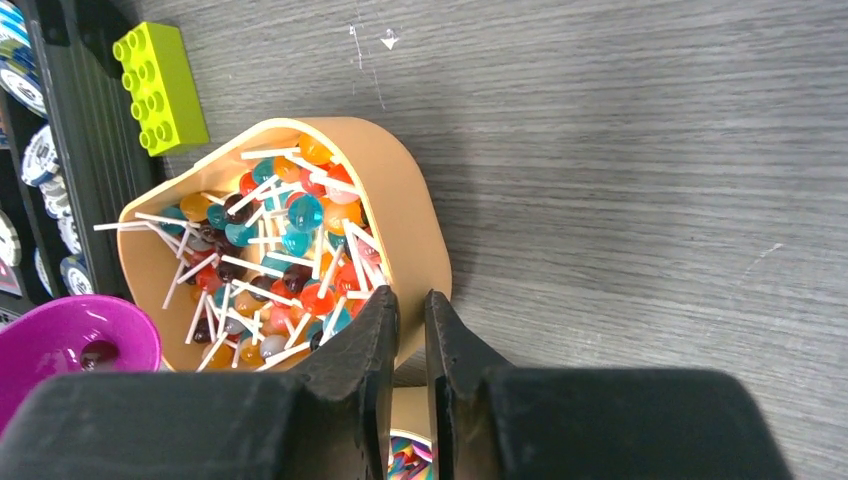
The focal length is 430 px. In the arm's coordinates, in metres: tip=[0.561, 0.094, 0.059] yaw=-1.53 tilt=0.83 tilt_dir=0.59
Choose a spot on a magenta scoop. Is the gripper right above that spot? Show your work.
Magenta scoop: pixel (86, 334)
Where the gripper would land: (458, 272)
Gap right in the picture ~ -0.149 m
Gap up in the picture ~ -0.032 m
Picture right, in the arm's axes = (cos(yaw), sin(yaw)) = (cos(-1.53), sin(-1.53)) = (0.041, -0.999)
Picture up, in the arm's axes = (-sin(yaw), cos(yaw)) = (0.999, 0.041)
Move = gap right * picture right + gap up * picture up = -0.149 * (0.041, -0.999) + (-0.032) * (0.999, 0.041) = (-0.038, 0.148) m
Goal = tip + move = (0.561, 0.094) + (-0.038, 0.148) = (0.523, 0.242) m
Length of the move = sqrt((-0.038)**2 + 0.148**2) = 0.153 m
Lined up (within 0.02 m)? 0.153 >= 0.02, so no
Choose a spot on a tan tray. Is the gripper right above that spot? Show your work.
Tan tray: pixel (381, 165)
Where the gripper would land: (458, 272)
Gap right in the picture ~ -0.010 m
Gap up in the picture ~ 0.044 m
Picture right, in the arm's axes = (cos(yaw), sin(yaw)) = (cos(-1.53), sin(-1.53)) = (0.041, -0.999)
Picture up, in the arm's axes = (-sin(yaw), cos(yaw)) = (0.999, 0.041)
Move = gap right * picture right + gap up * picture up = -0.010 * (0.041, -0.999) + 0.044 * (0.999, 0.041) = (0.044, 0.012) m
Goal = tip + move = (0.561, 0.094) + (0.044, 0.012) = (0.605, 0.106) m
Length of the move = sqrt(0.044**2 + 0.012**2) = 0.046 m
Lined up (within 0.02 m)? 0.046 >= 0.02, so no
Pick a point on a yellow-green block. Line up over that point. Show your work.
Yellow-green block: pixel (157, 80)
Where the gripper would land: (458, 272)
Gap right in the picture ~ -0.165 m
Gap up in the picture ~ 0.088 m
Picture right, in the arm's axes = (cos(yaw), sin(yaw)) = (cos(-1.53), sin(-1.53)) = (0.041, -0.999)
Picture up, in the arm's axes = (-sin(yaw), cos(yaw)) = (0.999, 0.041)
Move = gap right * picture right + gap up * picture up = -0.165 * (0.041, -0.999) + 0.088 * (0.999, 0.041) = (0.081, 0.168) m
Goal = tip + move = (0.561, 0.094) + (0.081, 0.168) = (0.642, 0.262) m
Length of the move = sqrt(0.081**2 + 0.168**2) = 0.187 m
Lined up before the move (within 0.02 m)? 0.187 >= 0.02, so no
